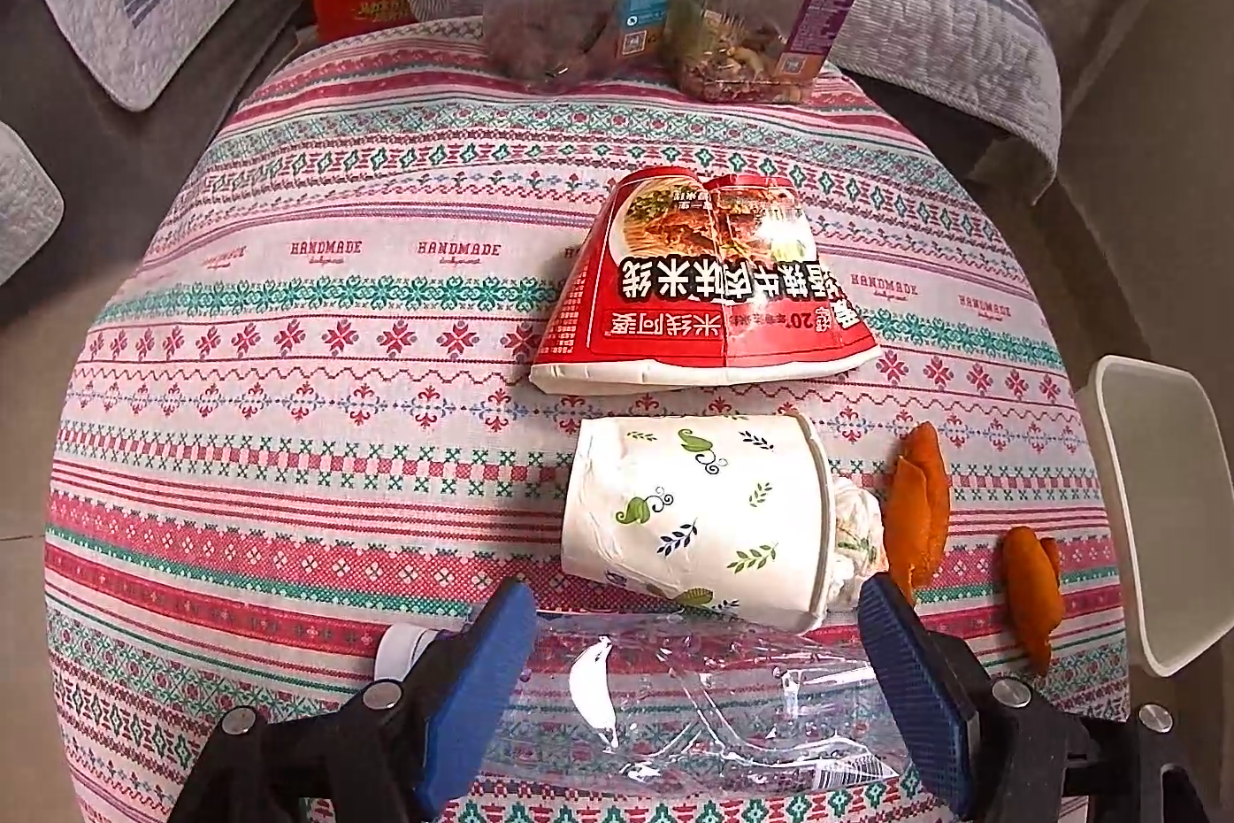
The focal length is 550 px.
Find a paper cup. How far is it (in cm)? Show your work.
Pixel: (715, 514)
Opposite edges: (569, 489), (833, 528)
Span in pixels = √((833 - 569)² + (528 - 489)²) = 267 px
Actual span ≈ 8.0 cm
Depth = focal length · actual span / span in pixels = 550 · 8.0 / 267 = 16.5 cm
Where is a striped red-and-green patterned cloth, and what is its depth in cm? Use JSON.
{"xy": [307, 446], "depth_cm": 18.4}
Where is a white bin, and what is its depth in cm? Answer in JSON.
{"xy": [1152, 430], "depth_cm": 39.0}
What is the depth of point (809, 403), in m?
0.24
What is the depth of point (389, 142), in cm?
23.3
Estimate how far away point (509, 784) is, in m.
0.17
